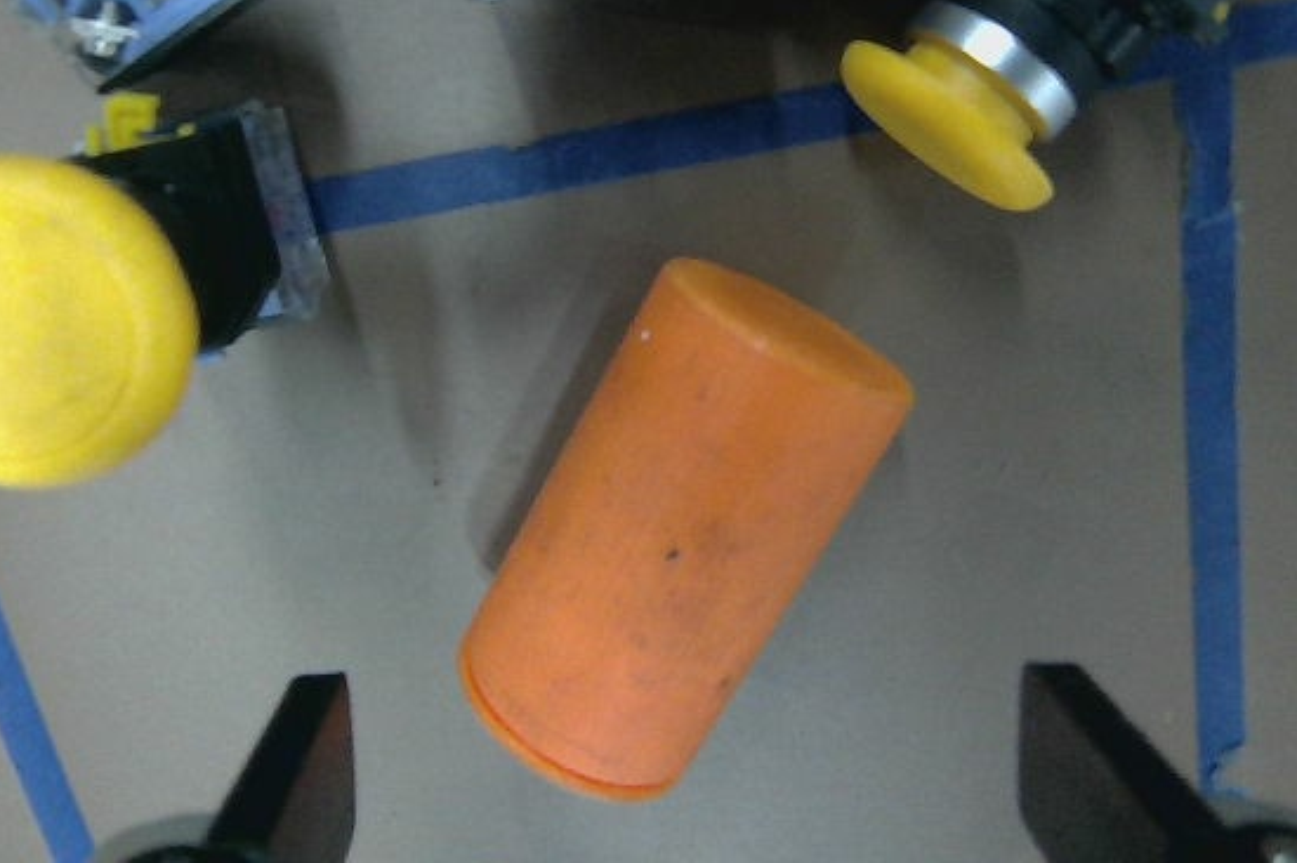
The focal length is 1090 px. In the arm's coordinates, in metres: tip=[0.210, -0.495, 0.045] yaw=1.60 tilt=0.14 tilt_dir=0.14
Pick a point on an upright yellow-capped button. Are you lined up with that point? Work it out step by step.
Upright yellow-capped button: at (22, 319)
Where the gripper would land: (670, 651)
Offset right in the picture: about -0.072 m
Offset up in the picture: about 0.066 m
Picture right, in the arm's axes = (cos(yaw), sin(yaw)) = (cos(1.60), sin(1.60)) = (-0.029, 1.000)
Picture up, in the arm's axes = (-sin(yaw), cos(yaw)) = (-1.000, -0.029)
Move = offset right * picture right + offset up * picture up = -0.072 * (-0.029, 1.000) + 0.066 * (-1.000, -0.029) = (-0.064, -0.074) m
Goal = tip + move = (0.210, -0.495) + (-0.064, -0.074) = (0.146, -0.569) m
Length of the move = sqrt((-0.064)^2 + (-0.074)^2) = 0.098 m
Lined up (within 0.02 m)? 0.098 >= 0.02, so no
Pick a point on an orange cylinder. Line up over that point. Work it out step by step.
Orange cylinder: at (682, 531)
Where the gripper would land: (670, 651)
Offset right in the picture: about 0.002 m
Offset up in the picture: about 0.021 m
Picture right, in the arm's axes = (cos(yaw), sin(yaw)) = (cos(1.60), sin(1.60)) = (-0.029, 1.000)
Picture up, in the arm's axes = (-sin(yaw), cos(yaw)) = (-1.000, -0.029)
Move = offset right * picture right + offset up * picture up = 0.002 * (-0.029, 1.000) + 0.021 * (-1.000, -0.029) = (-0.021, 0.001) m
Goal = tip + move = (0.210, -0.495) + (-0.021, 0.001) = (0.189, -0.494) m
Length of the move = sqrt((-0.021)^2 + 0.001^2) = 0.021 m
Already lined up (within 0.02 m)? 0.021 >= 0.02, so no
